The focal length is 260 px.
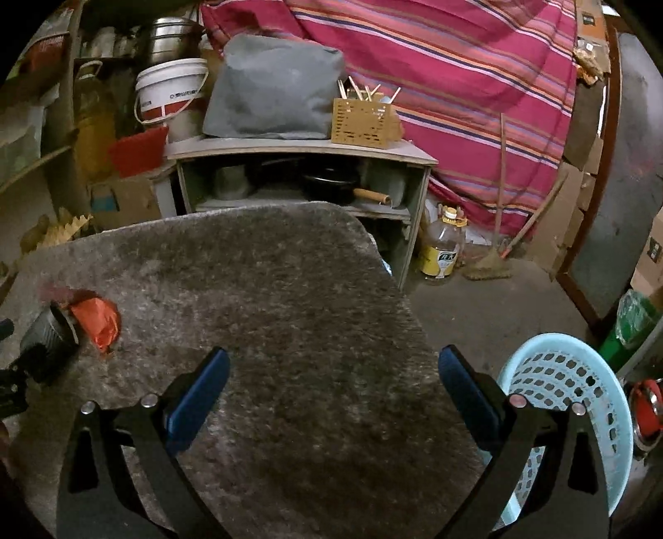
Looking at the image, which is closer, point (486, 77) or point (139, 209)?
point (139, 209)

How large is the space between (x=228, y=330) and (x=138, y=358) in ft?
0.31

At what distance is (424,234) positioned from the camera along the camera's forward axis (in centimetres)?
102.3

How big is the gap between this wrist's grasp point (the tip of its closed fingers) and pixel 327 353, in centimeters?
7.3

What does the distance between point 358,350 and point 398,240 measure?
72.6 cm

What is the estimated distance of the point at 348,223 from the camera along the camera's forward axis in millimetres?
368

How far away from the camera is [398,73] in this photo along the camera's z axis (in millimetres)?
741

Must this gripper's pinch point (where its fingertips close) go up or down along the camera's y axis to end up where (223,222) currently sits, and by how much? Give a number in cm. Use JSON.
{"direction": "up", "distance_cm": 11.1}

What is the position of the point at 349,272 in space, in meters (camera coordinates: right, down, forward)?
(0.019, 0.000, 0.274)

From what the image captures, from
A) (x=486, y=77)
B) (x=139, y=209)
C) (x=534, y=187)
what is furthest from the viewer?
(x=534, y=187)

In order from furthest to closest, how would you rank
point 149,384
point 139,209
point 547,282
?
point 547,282 → point 139,209 → point 149,384

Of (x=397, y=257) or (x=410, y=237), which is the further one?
(x=397, y=257)

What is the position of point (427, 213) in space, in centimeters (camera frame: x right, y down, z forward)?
(41.1, -25.5, 104.0)

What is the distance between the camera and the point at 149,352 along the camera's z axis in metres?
0.18

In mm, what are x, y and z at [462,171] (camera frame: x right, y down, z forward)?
(597, -461, 1000)

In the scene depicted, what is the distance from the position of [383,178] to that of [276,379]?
703mm

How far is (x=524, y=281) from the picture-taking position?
3.684 ft

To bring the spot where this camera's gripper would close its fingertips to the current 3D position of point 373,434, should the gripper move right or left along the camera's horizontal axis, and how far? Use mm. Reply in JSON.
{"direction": "right", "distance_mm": 26}

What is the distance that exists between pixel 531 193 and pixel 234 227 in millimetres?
1463

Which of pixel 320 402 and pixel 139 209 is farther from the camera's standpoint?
pixel 139 209

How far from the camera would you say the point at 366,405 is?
16.2 centimetres

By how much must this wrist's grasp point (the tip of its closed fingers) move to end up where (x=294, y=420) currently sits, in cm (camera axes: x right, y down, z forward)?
(-2.7, 6.4, 2.3)

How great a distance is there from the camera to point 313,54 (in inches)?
20.30

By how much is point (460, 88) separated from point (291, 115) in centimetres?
73.9

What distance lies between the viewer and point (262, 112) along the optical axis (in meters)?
0.63

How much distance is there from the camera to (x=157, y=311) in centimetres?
21.6

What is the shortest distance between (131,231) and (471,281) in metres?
1.25
